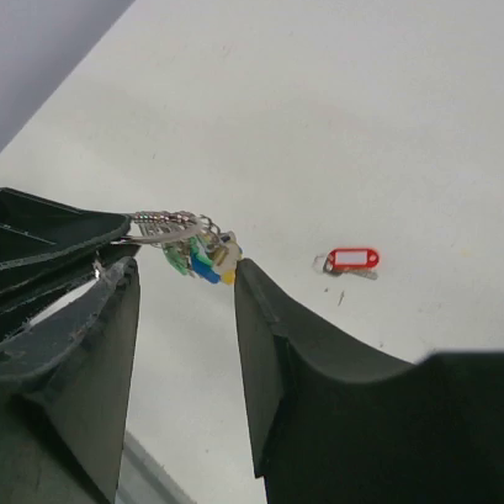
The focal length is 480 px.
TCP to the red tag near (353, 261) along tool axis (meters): 0.183
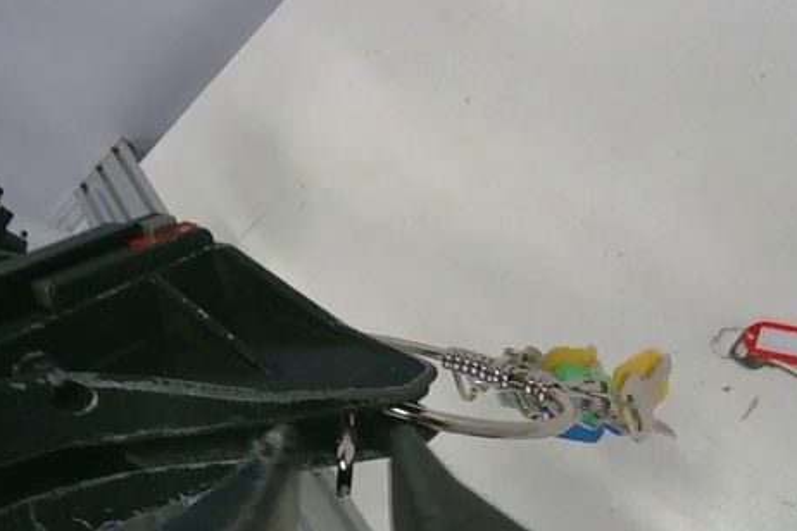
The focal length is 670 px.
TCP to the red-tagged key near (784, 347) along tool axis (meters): 0.164
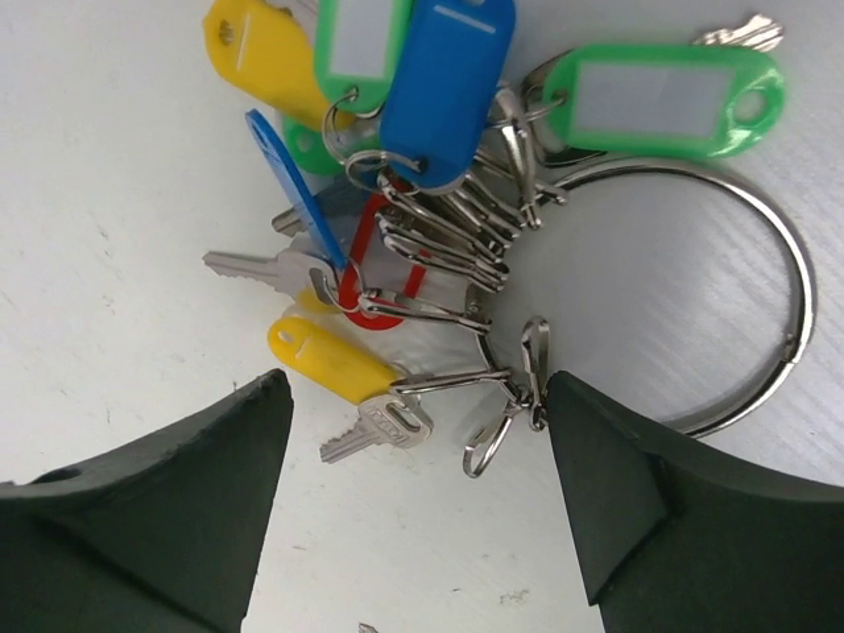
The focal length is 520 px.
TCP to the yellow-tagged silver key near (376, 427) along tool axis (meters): 0.006
